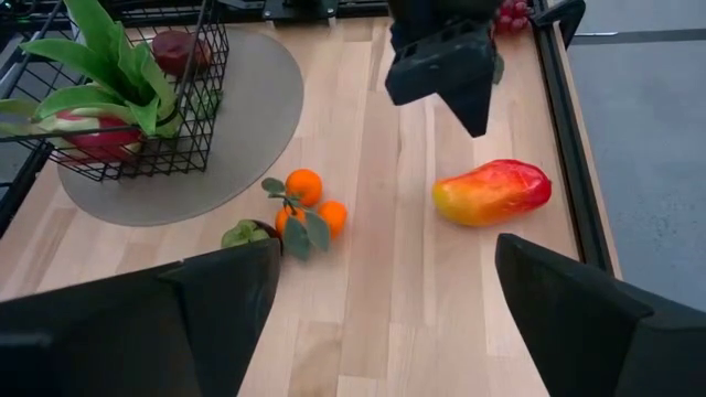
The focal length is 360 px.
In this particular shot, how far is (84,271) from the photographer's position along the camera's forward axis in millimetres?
430

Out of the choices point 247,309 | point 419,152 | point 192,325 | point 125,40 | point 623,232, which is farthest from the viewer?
point 623,232

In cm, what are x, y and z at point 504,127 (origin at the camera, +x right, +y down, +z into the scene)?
(19.9, -8.8, 45.3)

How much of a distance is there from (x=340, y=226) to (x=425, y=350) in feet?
0.49

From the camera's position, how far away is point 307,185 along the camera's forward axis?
41.0cm

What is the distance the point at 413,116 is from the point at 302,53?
8.53 inches

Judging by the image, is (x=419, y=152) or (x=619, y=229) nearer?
(x=419, y=152)

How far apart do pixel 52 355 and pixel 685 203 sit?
1.58 meters

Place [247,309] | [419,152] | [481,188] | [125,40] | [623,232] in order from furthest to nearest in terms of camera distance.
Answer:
[623,232] > [419,152] > [481,188] > [125,40] > [247,309]

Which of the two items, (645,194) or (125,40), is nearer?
(125,40)

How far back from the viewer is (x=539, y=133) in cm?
44.2

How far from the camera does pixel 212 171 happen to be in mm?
478

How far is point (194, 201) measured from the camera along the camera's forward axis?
1.505 feet

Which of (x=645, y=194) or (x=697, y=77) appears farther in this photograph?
(x=697, y=77)

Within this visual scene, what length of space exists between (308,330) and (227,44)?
0.48 m

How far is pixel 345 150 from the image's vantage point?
46.7cm

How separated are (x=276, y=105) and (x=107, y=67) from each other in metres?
0.25

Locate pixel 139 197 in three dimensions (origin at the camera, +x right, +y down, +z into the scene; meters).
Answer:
(-0.277, 0.002, 0.473)

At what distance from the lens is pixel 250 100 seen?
0.53m

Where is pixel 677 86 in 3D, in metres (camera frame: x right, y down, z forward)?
(1.261, -0.421, 1.353)

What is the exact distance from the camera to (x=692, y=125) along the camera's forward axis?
127.4 cm

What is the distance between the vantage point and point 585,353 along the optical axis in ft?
0.24

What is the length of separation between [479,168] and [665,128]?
1.36 meters
